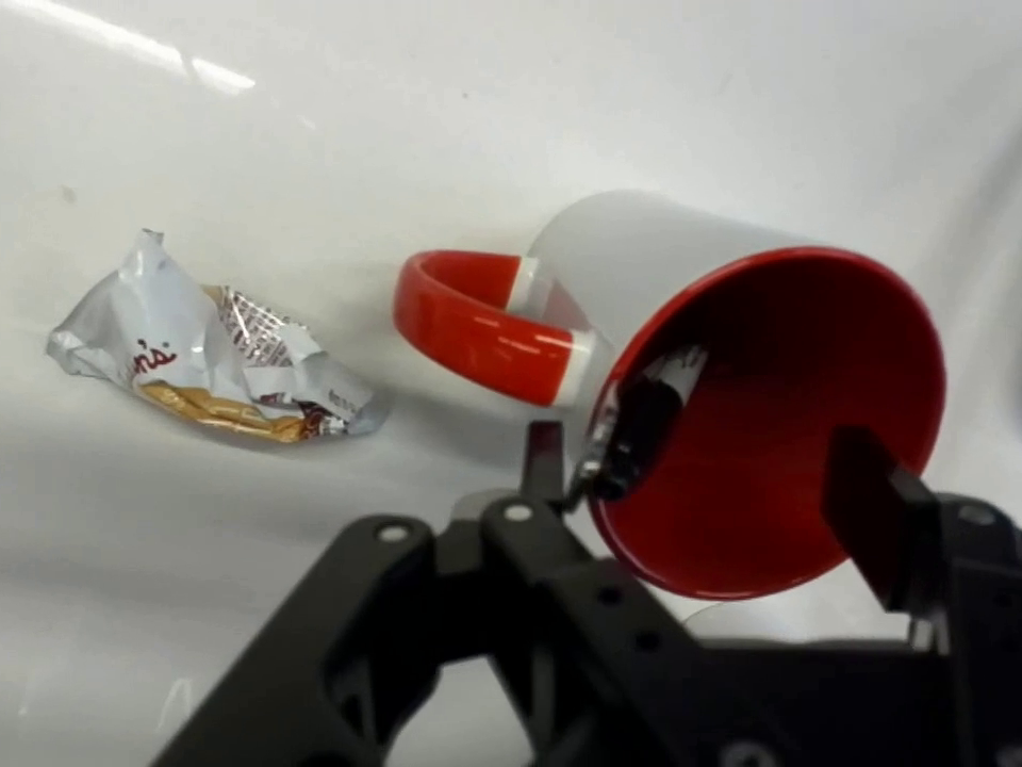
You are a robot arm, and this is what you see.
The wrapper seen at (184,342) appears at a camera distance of 20.7 centimetres.
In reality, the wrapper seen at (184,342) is 4.1 centimetres wide.
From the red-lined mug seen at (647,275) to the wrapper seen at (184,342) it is 12.3 centimetres.
